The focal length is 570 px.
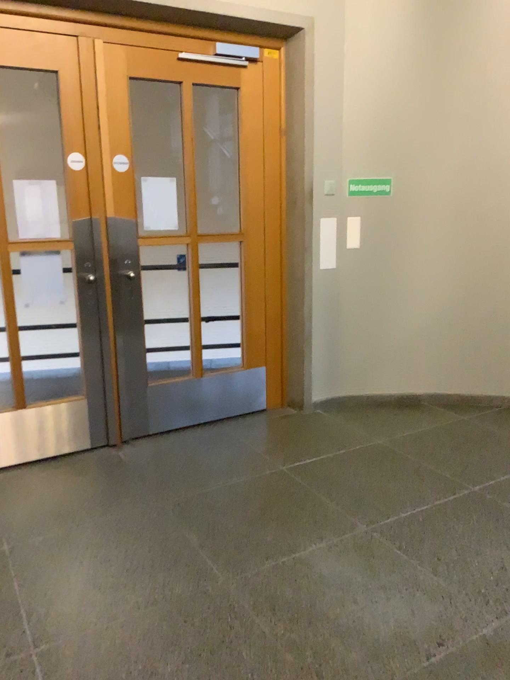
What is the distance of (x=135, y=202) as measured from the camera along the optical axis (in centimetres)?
322

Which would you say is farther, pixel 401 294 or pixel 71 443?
pixel 401 294

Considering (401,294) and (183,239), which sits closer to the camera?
(183,239)

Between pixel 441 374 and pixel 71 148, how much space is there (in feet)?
9.19

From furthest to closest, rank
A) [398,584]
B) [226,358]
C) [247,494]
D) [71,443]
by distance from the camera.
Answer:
1. [226,358]
2. [71,443]
3. [247,494]
4. [398,584]

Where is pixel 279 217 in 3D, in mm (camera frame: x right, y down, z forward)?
(161, -737, 3650)

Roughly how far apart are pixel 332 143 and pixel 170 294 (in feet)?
4.66

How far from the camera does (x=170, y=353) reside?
3.56m

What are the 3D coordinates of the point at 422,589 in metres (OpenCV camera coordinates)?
(0.62, 0.94, 2.08)

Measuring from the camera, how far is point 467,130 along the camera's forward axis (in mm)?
3643

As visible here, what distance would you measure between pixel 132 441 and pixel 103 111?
1888 millimetres

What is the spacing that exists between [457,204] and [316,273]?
1.03 meters

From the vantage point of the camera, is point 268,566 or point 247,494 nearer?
point 268,566

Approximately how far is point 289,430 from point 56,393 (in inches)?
58.3

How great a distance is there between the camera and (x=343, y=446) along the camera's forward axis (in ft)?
10.9

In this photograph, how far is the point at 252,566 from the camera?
2.22 metres

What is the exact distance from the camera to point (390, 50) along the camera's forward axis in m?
3.56

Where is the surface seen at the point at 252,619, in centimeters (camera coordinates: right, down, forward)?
(-1, 98, 194)

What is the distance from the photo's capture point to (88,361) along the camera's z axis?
3.24 meters

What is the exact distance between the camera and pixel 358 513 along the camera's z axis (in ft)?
8.53

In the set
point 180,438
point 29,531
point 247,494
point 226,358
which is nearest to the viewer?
point 29,531

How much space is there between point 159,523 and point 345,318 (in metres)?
1.98

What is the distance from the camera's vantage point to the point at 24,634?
1.87 metres
